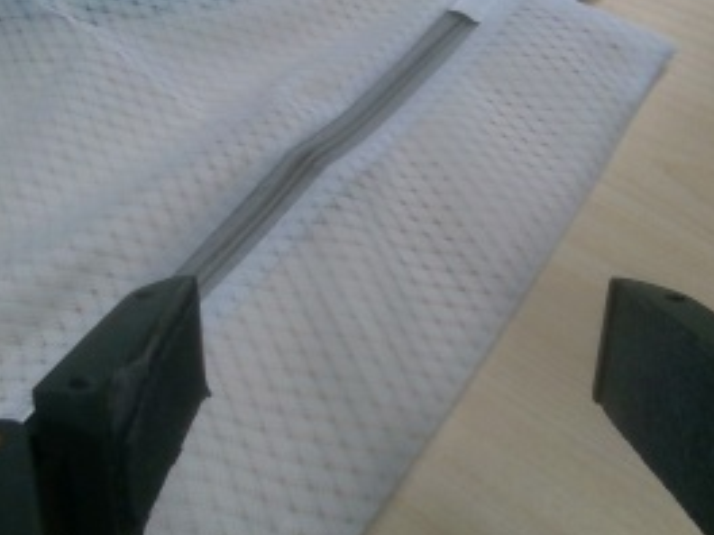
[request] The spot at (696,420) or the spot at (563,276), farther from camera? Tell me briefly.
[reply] The more distant is the spot at (563,276).
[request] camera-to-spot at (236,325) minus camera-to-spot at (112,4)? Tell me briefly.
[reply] Close to -2.9 in.
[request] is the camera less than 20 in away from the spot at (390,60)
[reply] Yes
